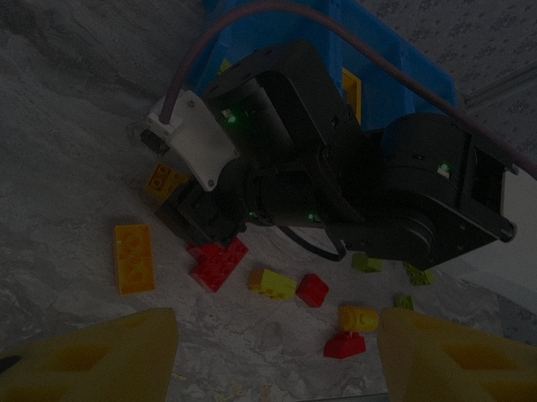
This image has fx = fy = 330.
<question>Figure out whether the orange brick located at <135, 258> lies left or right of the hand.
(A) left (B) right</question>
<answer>(A) left</answer>
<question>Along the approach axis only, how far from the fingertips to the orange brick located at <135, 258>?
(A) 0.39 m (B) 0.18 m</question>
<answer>(B) 0.18 m</answer>
